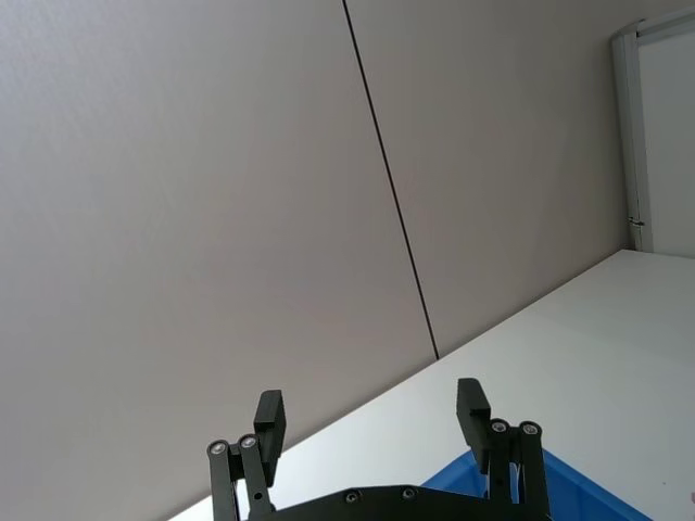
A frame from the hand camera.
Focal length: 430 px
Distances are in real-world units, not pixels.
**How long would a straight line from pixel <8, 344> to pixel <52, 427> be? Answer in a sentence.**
The direct distance between pixel <8, 344> and pixel <52, 427> works out to 9.2 cm.

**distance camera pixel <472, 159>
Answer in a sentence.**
The camera sees pixel <472, 159> at a depth of 58.8 cm.

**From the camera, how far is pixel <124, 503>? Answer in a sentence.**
From the lens, pixel <124, 503> is about 44.9 cm away.

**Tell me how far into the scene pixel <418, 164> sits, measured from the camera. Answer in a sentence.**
The z-distance from the camera to pixel <418, 164> is 55.1 cm.

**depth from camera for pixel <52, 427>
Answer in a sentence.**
Measured from the camera, pixel <52, 427> is 41.1 cm away.

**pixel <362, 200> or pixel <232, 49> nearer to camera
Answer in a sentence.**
Pixel <362, 200> and pixel <232, 49> differ in depth, and the closer of them is pixel <232, 49>.

